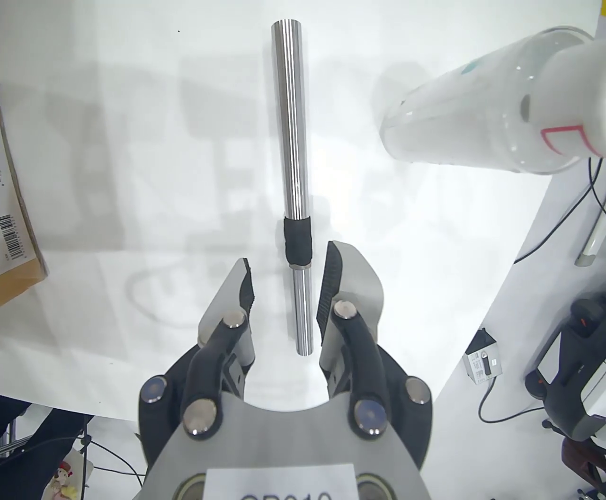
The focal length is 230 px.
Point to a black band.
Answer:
(297,239)

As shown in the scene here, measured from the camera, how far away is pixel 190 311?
20.2 cm

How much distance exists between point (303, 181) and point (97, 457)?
2136 millimetres

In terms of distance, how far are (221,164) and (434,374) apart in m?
0.28

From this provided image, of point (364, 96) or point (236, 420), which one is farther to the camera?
point (364, 96)

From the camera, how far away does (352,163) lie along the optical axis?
15.2 cm

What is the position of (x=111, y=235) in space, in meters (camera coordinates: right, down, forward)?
(-0.142, -0.012, 0.170)

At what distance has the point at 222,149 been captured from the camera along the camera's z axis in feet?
0.48

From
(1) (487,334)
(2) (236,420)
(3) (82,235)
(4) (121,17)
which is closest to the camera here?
(2) (236,420)

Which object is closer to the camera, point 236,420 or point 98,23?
point 236,420

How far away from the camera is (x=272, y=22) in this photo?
12.0cm

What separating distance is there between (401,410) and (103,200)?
211 millimetres

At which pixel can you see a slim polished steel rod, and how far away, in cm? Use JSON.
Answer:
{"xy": [291, 118], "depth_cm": 13.4}

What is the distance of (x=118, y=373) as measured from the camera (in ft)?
0.76

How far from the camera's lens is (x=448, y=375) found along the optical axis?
0.787ft

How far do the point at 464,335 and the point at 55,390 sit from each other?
17.85 inches

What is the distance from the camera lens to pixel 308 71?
0.13 meters

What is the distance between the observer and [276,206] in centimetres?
16.4

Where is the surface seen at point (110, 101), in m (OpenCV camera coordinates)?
(-0.118, -0.093, 0.133)
